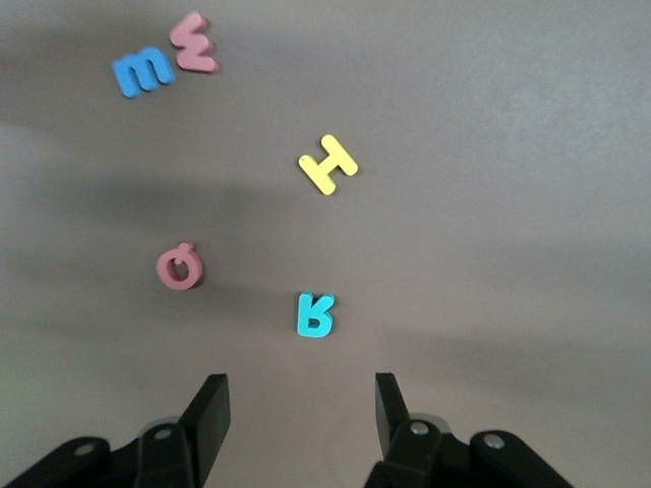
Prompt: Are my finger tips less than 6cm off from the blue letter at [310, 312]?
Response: nope

